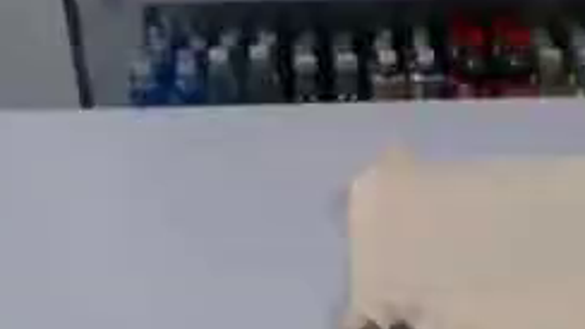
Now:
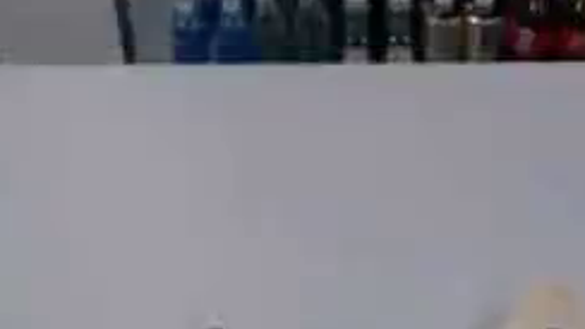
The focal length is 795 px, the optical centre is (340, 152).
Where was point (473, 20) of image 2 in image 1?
[415, 77]
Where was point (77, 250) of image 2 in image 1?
[29, 260]
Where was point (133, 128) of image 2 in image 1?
[82, 161]
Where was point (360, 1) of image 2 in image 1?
[309, 61]
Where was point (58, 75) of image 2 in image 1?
[16, 119]
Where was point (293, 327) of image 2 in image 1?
[215, 313]
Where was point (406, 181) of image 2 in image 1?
[322, 198]
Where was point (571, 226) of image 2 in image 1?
[461, 229]
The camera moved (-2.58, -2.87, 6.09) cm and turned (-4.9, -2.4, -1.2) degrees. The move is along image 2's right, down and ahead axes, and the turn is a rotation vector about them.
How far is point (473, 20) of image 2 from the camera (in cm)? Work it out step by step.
Same point in image 1: (415, 77)
Lens distortion: small
Without the rotation = (415, 77) rotated by (4.9, 2.4, 1.2) degrees = (452, 9)
Disparity in x = 452 - 473 = -21 px
Pixels from centre = 452 - 340 = 112 px
Depth = (focal length * move right - pixels from centre * move ahead) / disparity = (795 * (-2.58) - 112 * 6.09) / (-21) = (-2051.1 - 682.08) / (-21) = -2733.18 / (-21) = 130.2 cm
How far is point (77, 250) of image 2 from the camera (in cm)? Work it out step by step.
Same point in image 1: (29, 260)
Lens distortion: small
Without the rotation = (29, 260) rotated by (4.9, 2.4, 1.2) degrees = (68, 184)
Disparity in y = 184 - 250 = -66 px
Pixels from centre = 184 - 152 = 32 px
Depth = (focal length * move down - pixels from centre * move ahead) / disparity = (795 * (-2.87) - 32 * 6.09) / (-66) = (-2281.65 - 194.88) / (-66) = -2476.53 / (-66) = 37.5 cm
